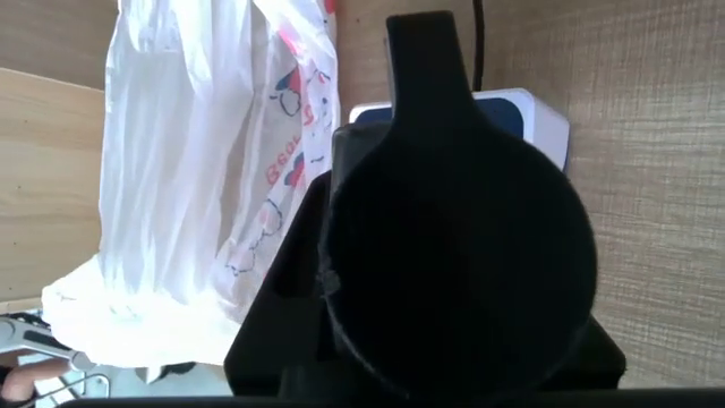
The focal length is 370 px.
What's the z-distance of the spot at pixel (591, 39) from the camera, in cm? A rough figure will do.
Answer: 19
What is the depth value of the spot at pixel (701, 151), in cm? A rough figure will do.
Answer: 16
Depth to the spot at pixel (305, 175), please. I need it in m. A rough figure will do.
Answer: 0.31
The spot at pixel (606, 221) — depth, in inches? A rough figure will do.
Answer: 7
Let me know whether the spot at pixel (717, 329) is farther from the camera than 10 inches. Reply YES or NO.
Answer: NO
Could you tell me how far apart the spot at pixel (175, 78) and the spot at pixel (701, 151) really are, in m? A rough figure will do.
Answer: 0.37
